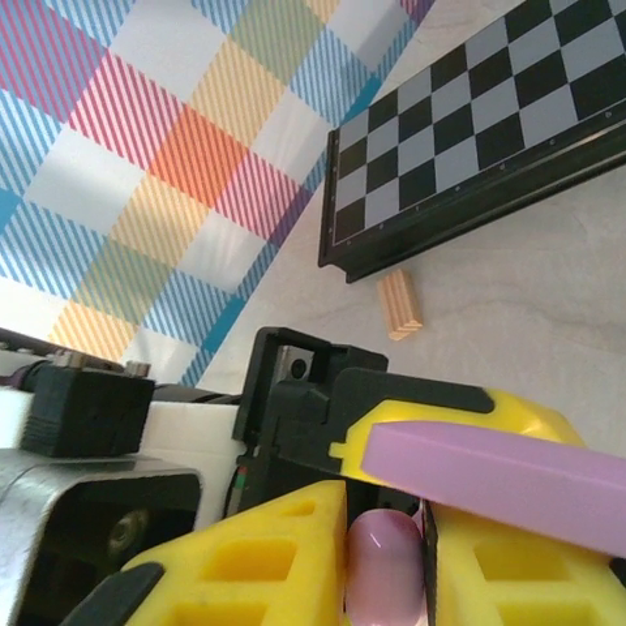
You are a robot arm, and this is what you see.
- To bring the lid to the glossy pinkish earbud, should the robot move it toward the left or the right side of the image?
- Left.
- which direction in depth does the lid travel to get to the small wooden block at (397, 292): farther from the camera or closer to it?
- Farther.
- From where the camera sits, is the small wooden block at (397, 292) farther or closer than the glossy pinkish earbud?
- Farther.
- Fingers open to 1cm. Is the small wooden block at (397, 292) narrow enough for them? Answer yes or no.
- No.
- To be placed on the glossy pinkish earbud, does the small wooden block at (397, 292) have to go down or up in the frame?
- Down.
